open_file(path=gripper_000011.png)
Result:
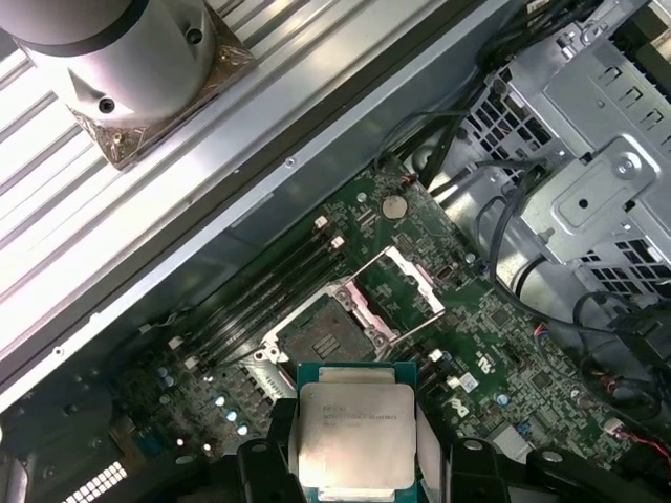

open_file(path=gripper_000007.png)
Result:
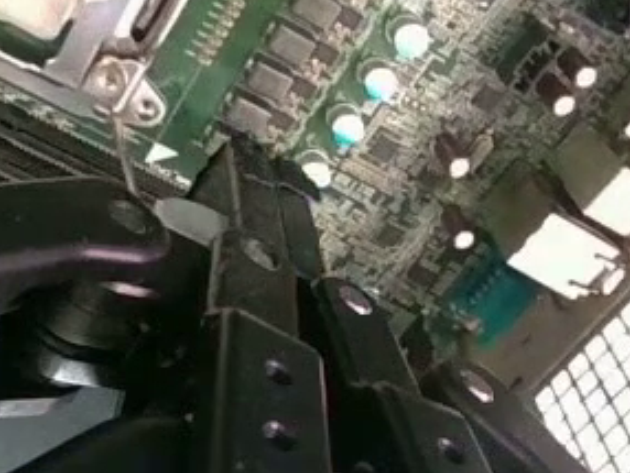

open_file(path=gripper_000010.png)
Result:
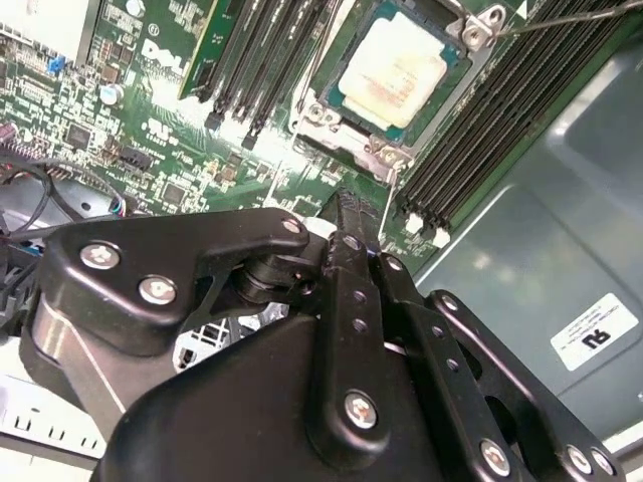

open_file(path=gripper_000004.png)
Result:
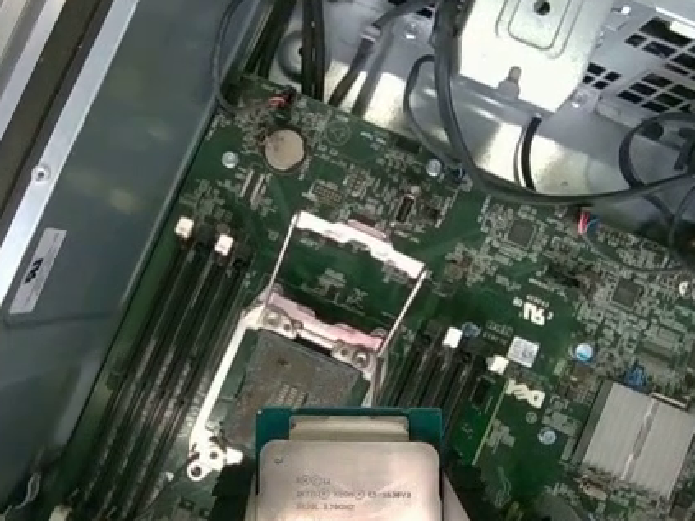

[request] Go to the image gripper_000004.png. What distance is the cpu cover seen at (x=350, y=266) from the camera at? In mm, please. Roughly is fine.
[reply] 320 millimeters
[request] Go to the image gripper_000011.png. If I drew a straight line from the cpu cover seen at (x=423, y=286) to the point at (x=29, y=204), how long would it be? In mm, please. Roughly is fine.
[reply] 354 millimeters
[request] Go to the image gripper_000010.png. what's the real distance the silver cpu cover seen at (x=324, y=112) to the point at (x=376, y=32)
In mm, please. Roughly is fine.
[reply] 45 millimeters
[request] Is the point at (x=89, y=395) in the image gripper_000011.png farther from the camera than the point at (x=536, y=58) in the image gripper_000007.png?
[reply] yes
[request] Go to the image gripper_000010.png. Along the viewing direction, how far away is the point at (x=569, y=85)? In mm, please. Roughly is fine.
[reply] 204 millimeters
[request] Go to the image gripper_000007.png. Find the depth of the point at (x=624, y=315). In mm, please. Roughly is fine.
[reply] 218 millimeters
